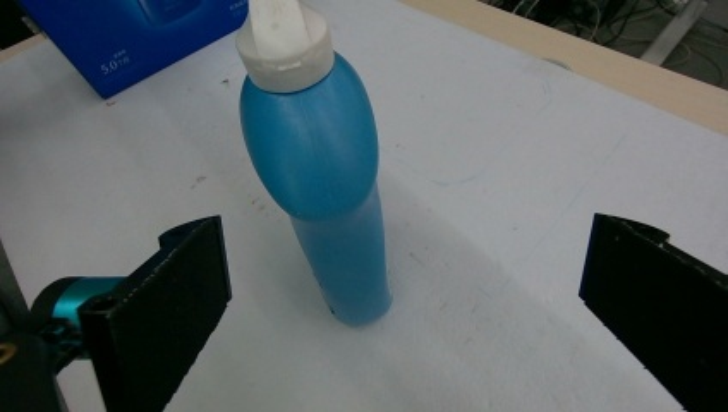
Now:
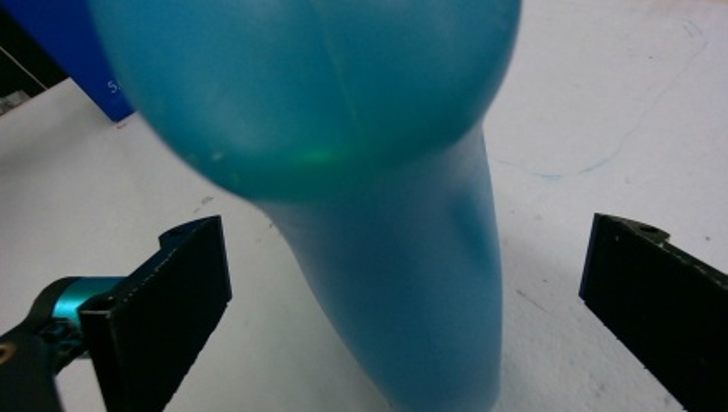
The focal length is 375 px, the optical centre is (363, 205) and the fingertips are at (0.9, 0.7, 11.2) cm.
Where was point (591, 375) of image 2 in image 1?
[440, 299]
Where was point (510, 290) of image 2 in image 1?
[406, 253]
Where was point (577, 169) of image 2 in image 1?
[457, 180]
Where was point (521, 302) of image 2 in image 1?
[410, 260]
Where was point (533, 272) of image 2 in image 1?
[420, 243]
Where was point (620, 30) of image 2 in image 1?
[506, 80]
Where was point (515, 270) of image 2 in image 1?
[411, 241]
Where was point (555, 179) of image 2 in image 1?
[443, 186]
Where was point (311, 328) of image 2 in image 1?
[287, 271]
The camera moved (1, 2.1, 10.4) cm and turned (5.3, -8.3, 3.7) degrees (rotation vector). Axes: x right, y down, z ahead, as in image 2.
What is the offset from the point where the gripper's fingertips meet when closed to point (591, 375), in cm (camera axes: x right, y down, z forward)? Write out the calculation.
Same point in image 1: (440, 299)
Lens distortion: small
Corrected for the turn = (440, 299) rotated by (-5.3, 8.3, -3.7) degrees = (510, 334)
Disparity in x = 510 - 591 = -81 px
Pixels from centre = 510 - 363 = 147 px
Depth = (focal length × move right - pixels from centre × move ahead) / disparity = (375 × 1 - 147 × 10.4) / (-81) = (375 - 1528.8) / (-81) = -1153.8 / (-81) = 14.2 cm
Right of the camera ≈ 8.7 cm
Down from the camera ≈ 6.6 cm
From the fingertips = (right, down, depth) - fingertips = (8.7, 6.6, 14.2) - (0.9, 0.7, 11.2) = (7.8, 5.9, 3.0) cm
Between the fingers? no
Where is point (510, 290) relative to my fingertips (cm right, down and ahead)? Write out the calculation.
Same point in image 1: (406, 253)
Lens distortion: small
Corrected for the turn = (406, 253) rotated by (-5.3, 8.3, -3.7) degrees = (468, 286)
Disparity in x = 468 - 510 = -42 px
Pixels from centre = 468 - 363 = 105 px
Depth = (focal length × move right - pixels from centre × move ahead) / disparity = (375 × 1 - 105 × 10.4) / (-42) = (375 - 1092) / (-42) = -717 / (-42) = 17.1 cm
Right of the camera = (x - centre x) × depth / focal length = (510 - 363) × 17.1 / 375 = 6.7 cm
Down from the camera = (y - centre y) × depth / focal length = (290 - 205) × 17.1 / 375 = 3.9 cm
From the fingertips = (right, down, depth) - fingertips = (6.7, 3.9, 17.1) - (0.9, 0.7, 11.2) = (5.8, 3.2, 5.9) cm
Between the fingers? no
